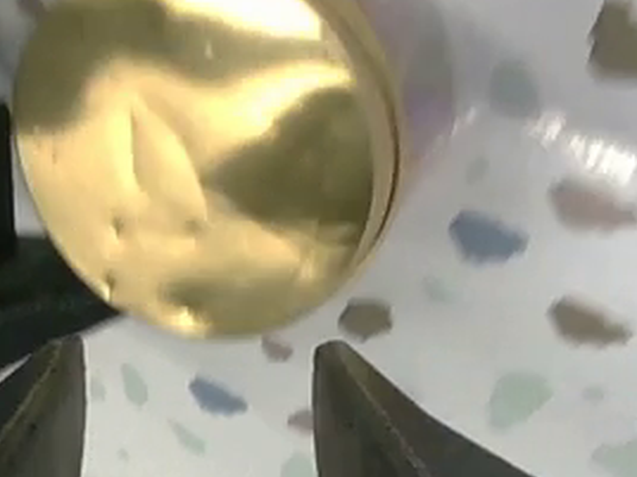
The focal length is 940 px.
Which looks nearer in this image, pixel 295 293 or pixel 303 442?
pixel 295 293

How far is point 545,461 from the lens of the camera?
258 millimetres

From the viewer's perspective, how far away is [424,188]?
241 mm

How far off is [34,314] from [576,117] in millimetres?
132

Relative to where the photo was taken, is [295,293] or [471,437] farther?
[471,437]

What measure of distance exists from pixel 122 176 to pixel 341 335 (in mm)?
99

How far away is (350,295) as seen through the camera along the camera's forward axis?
0.26 m

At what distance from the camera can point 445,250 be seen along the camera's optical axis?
9.67 inches

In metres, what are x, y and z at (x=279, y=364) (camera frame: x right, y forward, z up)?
(-0.012, 0.279, -0.037)

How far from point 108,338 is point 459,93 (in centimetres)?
14.2

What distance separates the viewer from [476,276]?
245mm

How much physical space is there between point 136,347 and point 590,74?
6.31 inches

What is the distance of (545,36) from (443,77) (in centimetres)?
2.5

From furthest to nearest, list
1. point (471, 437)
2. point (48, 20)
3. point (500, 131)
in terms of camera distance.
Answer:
point (471, 437), point (500, 131), point (48, 20)

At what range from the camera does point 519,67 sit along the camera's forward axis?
0.22 meters

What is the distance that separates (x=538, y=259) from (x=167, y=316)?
0.10 metres

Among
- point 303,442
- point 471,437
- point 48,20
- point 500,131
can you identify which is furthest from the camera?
point 303,442

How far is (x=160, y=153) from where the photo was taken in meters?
0.18

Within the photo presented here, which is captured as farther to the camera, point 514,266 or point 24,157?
point 514,266

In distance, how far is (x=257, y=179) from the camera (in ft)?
0.59

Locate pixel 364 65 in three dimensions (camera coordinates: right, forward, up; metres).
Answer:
(0.008, 0.169, 0.031)

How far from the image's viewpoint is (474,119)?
9.06 inches

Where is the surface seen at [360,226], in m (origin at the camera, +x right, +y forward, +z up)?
(0.007, 0.177, 0.002)
